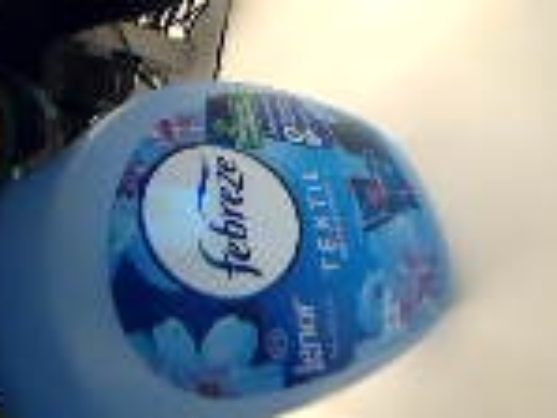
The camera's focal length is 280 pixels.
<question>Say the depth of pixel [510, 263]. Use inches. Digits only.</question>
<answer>2.8</answer>
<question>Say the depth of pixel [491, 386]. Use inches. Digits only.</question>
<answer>2.7</answer>
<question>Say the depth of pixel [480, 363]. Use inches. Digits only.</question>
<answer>2.9</answer>
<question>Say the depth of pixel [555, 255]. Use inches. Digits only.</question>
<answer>2.3</answer>
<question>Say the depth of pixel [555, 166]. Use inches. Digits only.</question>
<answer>2.3</answer>
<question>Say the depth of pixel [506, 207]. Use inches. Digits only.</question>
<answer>2.8</answer>
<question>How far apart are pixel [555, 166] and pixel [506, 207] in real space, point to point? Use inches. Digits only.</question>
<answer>0.8</answer>
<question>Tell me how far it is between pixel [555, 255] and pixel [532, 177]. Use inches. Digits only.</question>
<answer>1.1</answer>
